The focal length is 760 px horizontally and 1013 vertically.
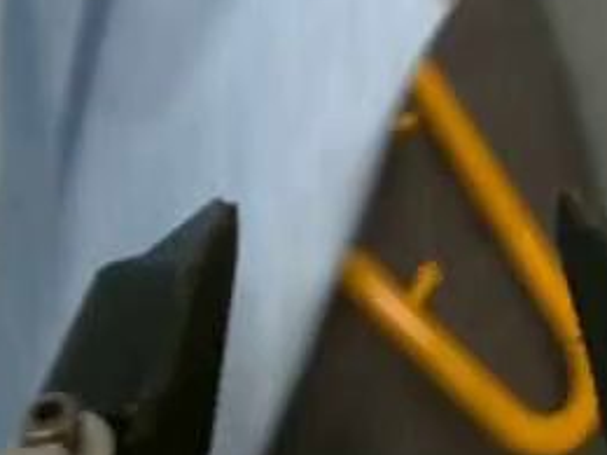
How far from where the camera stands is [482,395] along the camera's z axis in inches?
9.72

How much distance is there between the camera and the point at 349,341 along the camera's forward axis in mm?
261

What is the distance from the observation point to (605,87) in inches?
11.70

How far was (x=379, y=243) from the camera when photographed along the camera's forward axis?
0.896 feet

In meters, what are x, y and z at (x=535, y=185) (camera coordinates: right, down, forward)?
(0.092, -0.012, 0.296)

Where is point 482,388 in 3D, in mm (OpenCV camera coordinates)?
(59, 40, 247)

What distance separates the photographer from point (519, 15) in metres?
0.34

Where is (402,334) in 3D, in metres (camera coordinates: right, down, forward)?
(0.033, 0.027, 0.251)

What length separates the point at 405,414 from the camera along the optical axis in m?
0.26

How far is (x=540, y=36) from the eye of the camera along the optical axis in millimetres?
332

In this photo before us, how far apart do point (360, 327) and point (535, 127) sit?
10.6 cm

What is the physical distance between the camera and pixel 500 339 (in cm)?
26.9

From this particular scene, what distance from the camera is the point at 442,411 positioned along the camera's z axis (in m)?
0.26
